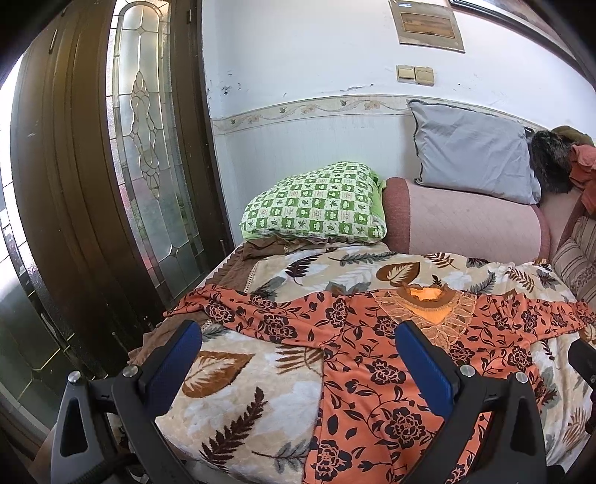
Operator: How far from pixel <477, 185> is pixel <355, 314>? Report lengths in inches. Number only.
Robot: 29.1
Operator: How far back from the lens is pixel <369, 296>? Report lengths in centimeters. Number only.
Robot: 54.5
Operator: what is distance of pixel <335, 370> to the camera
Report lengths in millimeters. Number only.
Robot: 356
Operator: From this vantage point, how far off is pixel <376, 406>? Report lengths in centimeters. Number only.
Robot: 28.0
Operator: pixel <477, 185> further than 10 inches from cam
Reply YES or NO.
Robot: YES
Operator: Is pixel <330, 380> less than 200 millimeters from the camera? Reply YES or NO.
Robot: NO
